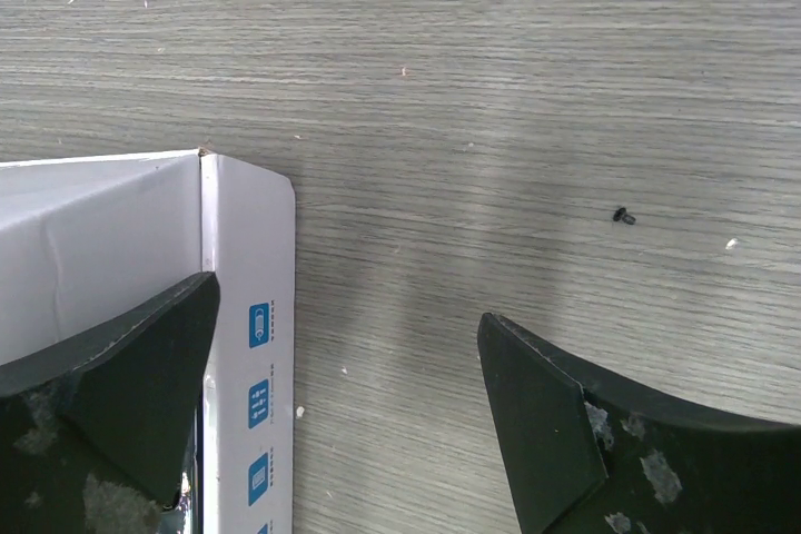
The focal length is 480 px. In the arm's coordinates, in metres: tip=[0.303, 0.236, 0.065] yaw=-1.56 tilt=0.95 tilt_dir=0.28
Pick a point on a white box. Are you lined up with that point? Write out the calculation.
White box: pixel (29, 245)
Spot straight below the gripper: (388, 311)
Offset right in the picture ≈ -0.040 m
Offset up in the picture ≈ 0.020 m
Picture right, in the arm's axes = (cos(yaw), sin(yaw)) = (cos(-1.56), sin(-1.56)) = (0.011, -1.000)
Picture up, in the arm's axes = (-sin(yaw), cos(yaw)) = (1.000, 0.011)
Move = offset right × picture right + offset up × picture up = -0.040 × (0.011, -1.000) + 0.020 × (1.000, 0.011) = (0.020, 0.040) m
New position = tip + move = (0.303, 0.236) + (0.020, 0.040) = (0.323, 0.276) m
Length of the move = √(0.020² + 0.040²) = 0.045 m
Lined up (within 0.02 m)? 0.045 ≥ 0.02, so no
